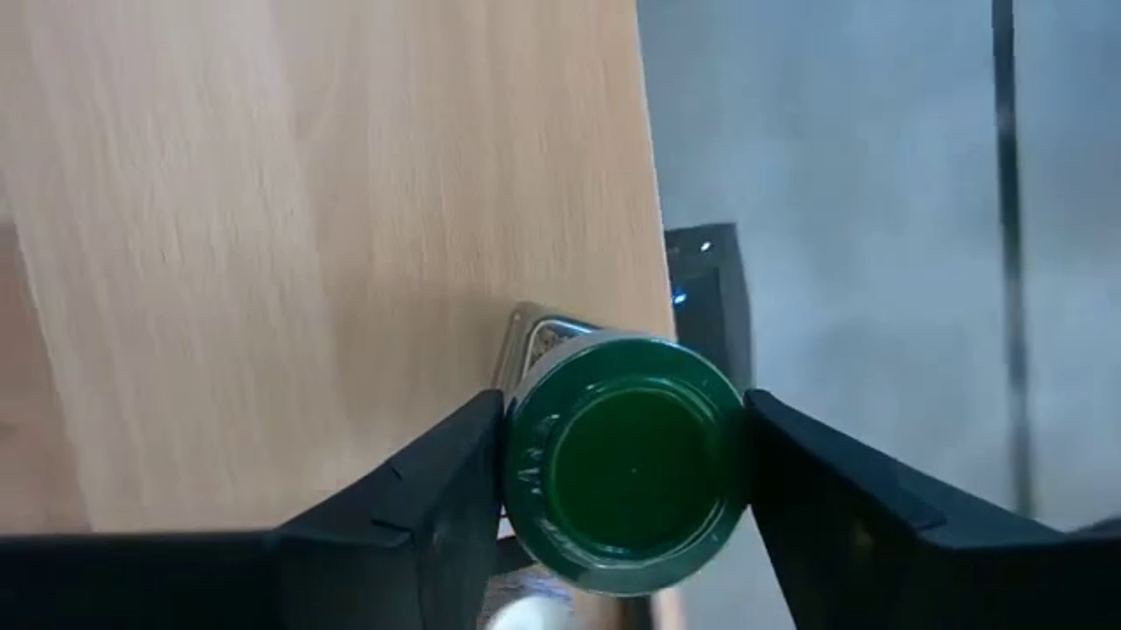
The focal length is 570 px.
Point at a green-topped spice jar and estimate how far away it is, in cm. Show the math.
Pixel: (624, 459)
Edges: (600, 593), (651, 337)
Size in pixels = sqrt((651 - 600)^2 + (593 - 337)^2) = 261 px
Real size ≈ 4.4 cm
Depth = focal length * real size / size in pixels = 570 * 4.4 / 261 = 9.6 cm
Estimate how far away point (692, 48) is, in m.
1.22
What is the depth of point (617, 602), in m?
0.37
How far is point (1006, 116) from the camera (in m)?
1.50
